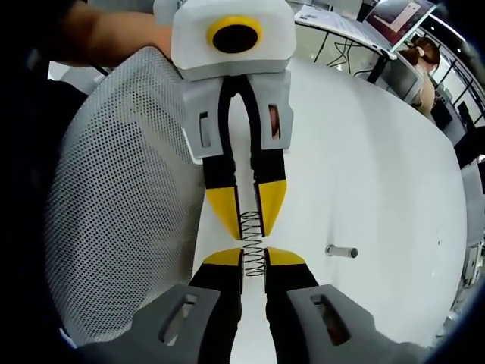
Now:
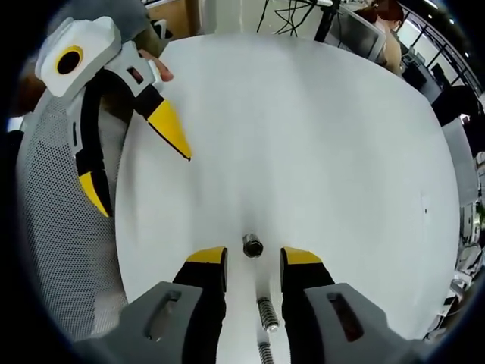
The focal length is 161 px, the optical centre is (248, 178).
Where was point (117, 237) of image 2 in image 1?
[200, 237]
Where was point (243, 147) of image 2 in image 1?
[335, 175]
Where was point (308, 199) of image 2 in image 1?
[370, 221]
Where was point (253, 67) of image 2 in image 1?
[335, 104]
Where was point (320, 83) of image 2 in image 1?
[380, 128]
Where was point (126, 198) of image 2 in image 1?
hidden
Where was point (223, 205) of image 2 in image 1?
[319, 219]
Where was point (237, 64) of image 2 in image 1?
[322, 97]
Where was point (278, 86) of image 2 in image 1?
[354, 127]
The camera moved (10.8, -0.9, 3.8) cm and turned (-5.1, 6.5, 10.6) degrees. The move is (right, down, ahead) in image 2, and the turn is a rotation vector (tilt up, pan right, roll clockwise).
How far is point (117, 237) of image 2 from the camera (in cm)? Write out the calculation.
Match in image 1: (200, 237)
Lens distortion: too large to triangulate
Depth by eye ≈ 15.3 cm
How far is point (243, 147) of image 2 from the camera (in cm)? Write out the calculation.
Match in image 1: (335, 175)
Lens distortion: too large to triangulate
Depth by eye ≈ 19.5 cm
